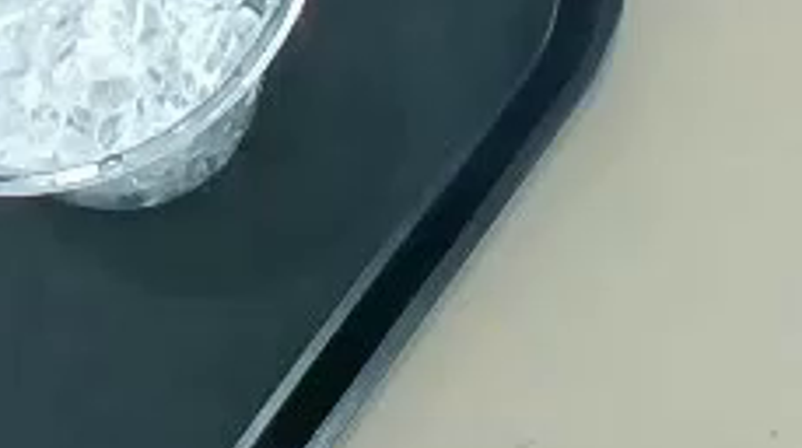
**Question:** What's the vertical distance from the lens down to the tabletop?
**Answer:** The camera is at 28.7cm.

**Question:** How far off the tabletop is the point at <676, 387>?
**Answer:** Its height is 0.0cm.

